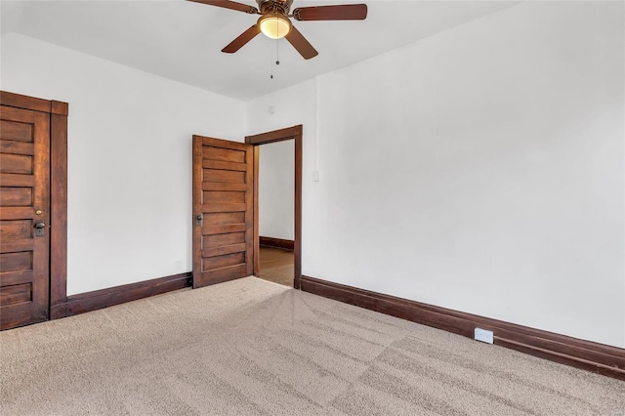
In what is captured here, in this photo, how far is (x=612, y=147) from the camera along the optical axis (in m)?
2.02

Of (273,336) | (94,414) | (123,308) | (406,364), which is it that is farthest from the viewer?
(123,308)

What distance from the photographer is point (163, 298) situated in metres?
3.56

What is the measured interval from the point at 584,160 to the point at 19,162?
15.2 feet

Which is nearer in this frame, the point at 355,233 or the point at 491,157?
the point at 491,157

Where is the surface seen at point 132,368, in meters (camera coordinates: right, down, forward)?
(-1.25, 1.12, 2.08)

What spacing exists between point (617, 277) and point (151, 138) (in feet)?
14.9

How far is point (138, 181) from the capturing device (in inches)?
139

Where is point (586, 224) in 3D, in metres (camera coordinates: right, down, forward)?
(1.94, 0.11, 2.11)

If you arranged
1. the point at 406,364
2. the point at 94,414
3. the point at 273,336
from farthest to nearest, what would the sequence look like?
the point at 273,336 > the point at 406,364 > the point at 94,414

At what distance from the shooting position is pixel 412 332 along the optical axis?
105 inches

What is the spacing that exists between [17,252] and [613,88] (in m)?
4.94

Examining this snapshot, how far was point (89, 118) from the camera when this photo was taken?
3160 millimetres

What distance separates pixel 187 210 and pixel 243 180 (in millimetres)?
931

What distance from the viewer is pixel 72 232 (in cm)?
305

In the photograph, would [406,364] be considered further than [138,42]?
No

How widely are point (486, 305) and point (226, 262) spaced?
323 cm

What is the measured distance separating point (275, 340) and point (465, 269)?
1.75 m

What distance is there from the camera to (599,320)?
81.8 inches

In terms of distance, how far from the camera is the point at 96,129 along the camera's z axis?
321 centimetres

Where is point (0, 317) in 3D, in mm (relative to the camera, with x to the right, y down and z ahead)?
(-2767, 974, 2652)

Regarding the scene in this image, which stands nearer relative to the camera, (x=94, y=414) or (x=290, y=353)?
(x=94, y=414)

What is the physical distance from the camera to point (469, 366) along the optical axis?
2.12 m
